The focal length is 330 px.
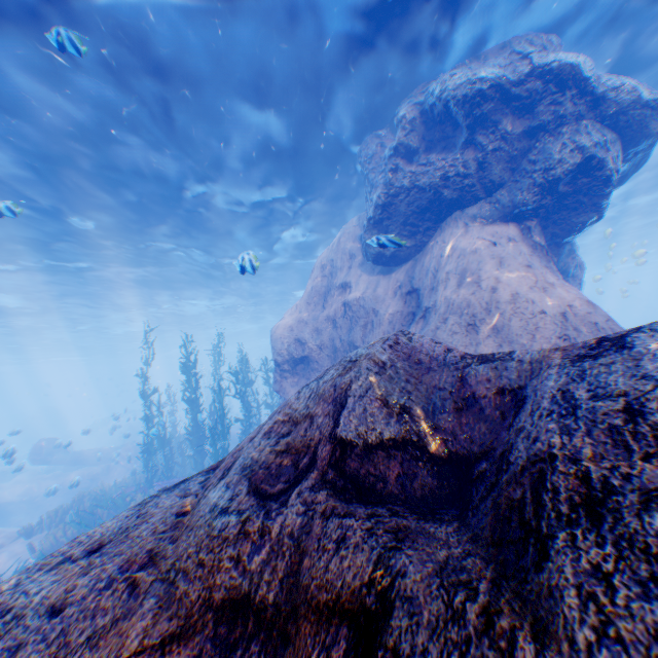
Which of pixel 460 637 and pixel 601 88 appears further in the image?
pixel 601 88

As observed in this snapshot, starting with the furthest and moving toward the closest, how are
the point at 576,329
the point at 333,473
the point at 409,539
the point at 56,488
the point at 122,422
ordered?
the point at 122,422 > the point at 56,488 > the point at 576,329 > the point at 333,473 > the point at 409,539

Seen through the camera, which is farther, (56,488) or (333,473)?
(56,488)

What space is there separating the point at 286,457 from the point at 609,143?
365 inches

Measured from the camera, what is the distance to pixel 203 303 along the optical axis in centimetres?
3000

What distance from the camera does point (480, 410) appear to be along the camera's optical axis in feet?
8.26

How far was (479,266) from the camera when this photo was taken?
725 cm

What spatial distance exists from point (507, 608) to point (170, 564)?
182cm

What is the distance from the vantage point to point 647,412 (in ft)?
4.29

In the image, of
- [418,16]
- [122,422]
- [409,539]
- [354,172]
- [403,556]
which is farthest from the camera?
[122,422]

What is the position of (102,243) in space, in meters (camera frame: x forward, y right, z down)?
(15.55, -10.72, -4.06)

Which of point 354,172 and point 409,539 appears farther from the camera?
point 354,172

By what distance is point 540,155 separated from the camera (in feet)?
23.9

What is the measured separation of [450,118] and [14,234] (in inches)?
670

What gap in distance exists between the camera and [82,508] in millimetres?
14406

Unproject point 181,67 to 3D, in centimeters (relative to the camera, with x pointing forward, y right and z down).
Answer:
(765, -343, -609)

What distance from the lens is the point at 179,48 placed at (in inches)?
285

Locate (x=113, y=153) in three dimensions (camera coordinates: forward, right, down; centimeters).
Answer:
(1001, -655, -533)

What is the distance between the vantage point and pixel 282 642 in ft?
5.16

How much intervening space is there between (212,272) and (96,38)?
621 inches

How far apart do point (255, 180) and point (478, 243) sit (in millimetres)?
8691

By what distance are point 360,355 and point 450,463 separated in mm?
1289

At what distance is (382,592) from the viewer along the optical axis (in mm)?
1316
